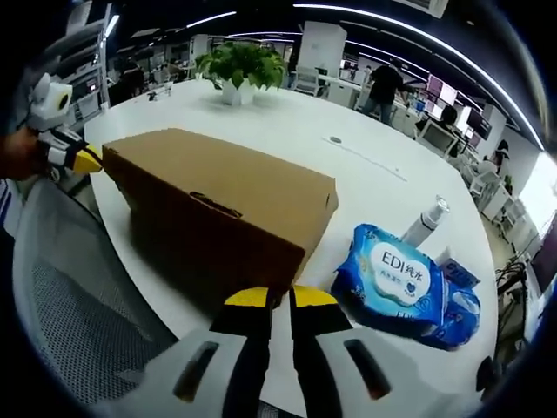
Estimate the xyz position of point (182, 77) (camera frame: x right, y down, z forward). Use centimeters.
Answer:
(-312.7, -415.1, 419.7)

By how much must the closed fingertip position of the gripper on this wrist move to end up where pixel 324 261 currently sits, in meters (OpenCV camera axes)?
(0.051, 0.023, 0.115)

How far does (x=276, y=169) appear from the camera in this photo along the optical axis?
0.189 m

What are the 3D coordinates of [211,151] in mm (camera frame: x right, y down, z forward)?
(-80, -63, 198)

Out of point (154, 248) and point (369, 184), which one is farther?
point (369, 184)

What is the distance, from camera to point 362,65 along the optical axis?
420.4 cm

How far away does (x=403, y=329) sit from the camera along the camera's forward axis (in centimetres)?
16.4

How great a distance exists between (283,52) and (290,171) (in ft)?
21.075

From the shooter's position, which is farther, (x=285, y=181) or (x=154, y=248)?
(x=154, y=248)

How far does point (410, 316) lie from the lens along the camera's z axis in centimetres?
15.1

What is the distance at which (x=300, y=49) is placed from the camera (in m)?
3.929

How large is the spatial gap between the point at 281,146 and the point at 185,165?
33.7cm

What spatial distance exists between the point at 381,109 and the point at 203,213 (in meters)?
2.983

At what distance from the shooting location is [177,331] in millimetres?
150

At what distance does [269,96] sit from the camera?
866 mm

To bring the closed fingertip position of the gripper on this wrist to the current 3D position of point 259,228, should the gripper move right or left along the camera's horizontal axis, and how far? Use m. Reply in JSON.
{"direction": "left", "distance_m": 0.022}

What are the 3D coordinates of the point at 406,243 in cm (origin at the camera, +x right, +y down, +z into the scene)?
(20.4, 6.0, 23.8)

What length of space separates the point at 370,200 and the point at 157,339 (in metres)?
0.428

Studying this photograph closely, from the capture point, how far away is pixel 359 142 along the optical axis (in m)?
0.562

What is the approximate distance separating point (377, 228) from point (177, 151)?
11.17 inches

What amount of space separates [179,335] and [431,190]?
688 millimetres

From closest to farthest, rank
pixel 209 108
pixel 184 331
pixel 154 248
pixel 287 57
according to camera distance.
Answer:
pixel 184 331, pixel 154 248, pixel 209 108, pixel 287 57

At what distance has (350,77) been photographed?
402.1cm

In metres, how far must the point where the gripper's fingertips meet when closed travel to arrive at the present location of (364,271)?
0.117

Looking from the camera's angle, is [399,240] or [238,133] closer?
[399,240]

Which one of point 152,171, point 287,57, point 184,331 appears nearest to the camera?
point 152,171

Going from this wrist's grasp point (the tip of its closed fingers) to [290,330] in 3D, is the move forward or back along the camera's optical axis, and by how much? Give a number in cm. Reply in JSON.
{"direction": "forward", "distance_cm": 4.6}
